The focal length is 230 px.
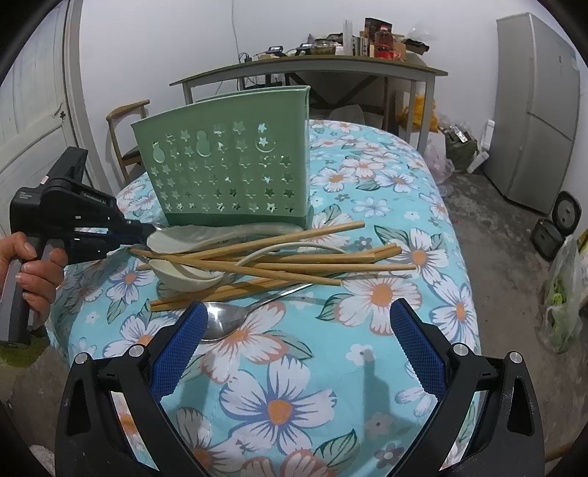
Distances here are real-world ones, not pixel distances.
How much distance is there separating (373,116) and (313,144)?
3.329 feet

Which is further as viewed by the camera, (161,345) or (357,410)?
(357,410)

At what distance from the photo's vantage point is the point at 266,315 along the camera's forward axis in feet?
0.520

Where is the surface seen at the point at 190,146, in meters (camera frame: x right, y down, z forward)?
(-0.102, -0.089, 0.178)

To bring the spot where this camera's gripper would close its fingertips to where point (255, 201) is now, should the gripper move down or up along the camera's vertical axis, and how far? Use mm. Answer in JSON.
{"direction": "up", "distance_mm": 75}

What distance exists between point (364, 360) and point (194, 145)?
0.222 metres

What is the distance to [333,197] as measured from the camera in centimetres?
27.2

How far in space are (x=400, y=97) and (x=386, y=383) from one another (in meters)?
1.938

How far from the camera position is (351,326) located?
5.81 inches

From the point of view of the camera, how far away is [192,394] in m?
0.110

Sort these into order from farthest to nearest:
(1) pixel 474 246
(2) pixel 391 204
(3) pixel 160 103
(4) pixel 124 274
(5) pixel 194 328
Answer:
(3) pixel 160 103 > (1) pixel 474 246 > (2) pixel 391 204 > (4) pixel 124 274 > (5) pixel 194 328

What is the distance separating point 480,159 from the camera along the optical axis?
1366mm

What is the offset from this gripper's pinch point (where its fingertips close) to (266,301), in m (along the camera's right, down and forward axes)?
(-0.028, 0.010, 0.039)

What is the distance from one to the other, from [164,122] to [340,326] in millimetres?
231

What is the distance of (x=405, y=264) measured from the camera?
18.3 cm

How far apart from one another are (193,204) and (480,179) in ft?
7.039

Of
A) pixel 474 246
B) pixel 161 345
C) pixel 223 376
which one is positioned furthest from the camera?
pixel 474 246

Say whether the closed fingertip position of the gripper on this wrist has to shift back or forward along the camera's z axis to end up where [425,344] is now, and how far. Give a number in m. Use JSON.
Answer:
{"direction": "back", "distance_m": 0.058}

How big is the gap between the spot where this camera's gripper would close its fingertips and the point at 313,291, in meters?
0.044

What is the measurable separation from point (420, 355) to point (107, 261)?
1.036ft

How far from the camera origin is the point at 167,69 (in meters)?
1.065

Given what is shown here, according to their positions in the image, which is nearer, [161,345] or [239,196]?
[161,345]

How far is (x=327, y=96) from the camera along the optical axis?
1.496m

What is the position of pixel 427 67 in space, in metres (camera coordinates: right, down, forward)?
(0.412, -0.564, 0.475)

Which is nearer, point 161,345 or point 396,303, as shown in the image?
point 161,345

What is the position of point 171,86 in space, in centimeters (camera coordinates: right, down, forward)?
(-95.7, -115.0, 117.4)

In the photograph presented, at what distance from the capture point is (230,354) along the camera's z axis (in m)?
0.134
